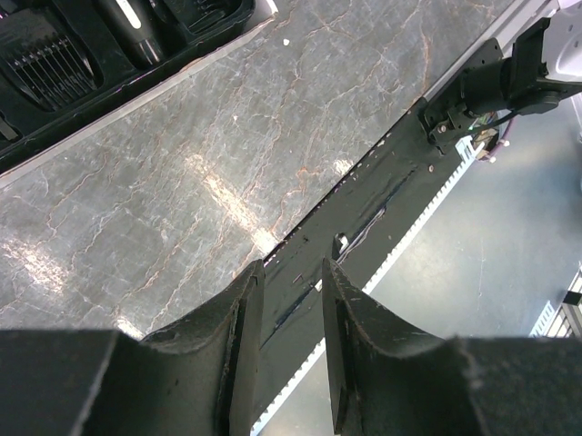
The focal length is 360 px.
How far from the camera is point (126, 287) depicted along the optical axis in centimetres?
30.0

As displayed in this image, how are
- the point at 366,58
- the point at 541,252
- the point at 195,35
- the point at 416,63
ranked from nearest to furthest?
the point at 195,35
the point at 366,58
the point at 416,63
the point at 541,252

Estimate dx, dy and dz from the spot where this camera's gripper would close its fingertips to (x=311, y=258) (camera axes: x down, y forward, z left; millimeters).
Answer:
(24, 240, -18)

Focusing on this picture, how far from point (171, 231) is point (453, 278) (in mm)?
397

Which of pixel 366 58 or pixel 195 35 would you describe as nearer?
pixel 195 35

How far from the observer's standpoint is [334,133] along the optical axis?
1.298ft

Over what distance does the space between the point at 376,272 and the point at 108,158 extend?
1.027 feet

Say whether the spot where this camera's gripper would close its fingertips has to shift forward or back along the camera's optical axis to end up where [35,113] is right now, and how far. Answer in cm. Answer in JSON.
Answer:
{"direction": "forward", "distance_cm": 7.1}

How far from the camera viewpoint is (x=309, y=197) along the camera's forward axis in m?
0.39

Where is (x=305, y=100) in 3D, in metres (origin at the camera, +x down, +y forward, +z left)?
(-0.126, 0.375, -0.009)

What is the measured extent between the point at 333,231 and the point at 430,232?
16.2 centimetres

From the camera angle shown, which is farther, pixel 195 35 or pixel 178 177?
pixel 178 177

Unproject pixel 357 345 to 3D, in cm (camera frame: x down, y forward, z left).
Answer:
(2.2, 6.2, -1.1)

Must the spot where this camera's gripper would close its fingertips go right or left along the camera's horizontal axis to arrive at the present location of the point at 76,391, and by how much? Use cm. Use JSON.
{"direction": "left", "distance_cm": 1.7}

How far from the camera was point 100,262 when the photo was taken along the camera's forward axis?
0.947 feet

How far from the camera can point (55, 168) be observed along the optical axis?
0.883 feet

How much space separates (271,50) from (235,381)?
34.4 cm

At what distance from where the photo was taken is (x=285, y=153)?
36.7cm

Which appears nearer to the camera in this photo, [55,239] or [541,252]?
[55,239]

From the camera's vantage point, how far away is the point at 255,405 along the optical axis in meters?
0.37

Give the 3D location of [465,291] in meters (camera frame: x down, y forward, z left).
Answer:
(0.107, 0.527, -0.251)

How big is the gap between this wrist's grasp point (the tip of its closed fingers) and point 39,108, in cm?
19.7

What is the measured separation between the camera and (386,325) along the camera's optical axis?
0.08 metres

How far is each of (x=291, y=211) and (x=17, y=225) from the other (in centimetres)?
23.1

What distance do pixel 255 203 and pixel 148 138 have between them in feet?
0.37

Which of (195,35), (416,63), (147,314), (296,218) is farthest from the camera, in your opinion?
(416,63)

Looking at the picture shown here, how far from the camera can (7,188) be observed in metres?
0.26
